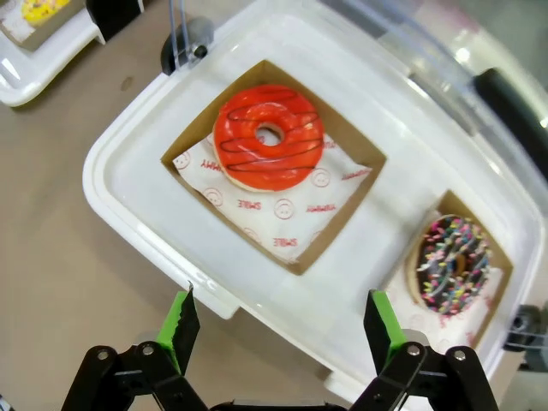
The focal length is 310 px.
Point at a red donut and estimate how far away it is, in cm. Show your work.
Position in the image: (259, 167)
Edges: (214, 137), (322, 137)
Span in the image = 322 - 214 = 108 px
True span ≈ 8.7 cm
Depth = focal length × true span / span in the image = 310 × 8.7 / 108 = 25.0 cm
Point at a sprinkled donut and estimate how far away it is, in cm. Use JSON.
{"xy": [448, 265], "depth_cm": 24.7}
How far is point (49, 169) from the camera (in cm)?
24.2
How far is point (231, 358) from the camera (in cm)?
24.6
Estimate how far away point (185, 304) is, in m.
0.12
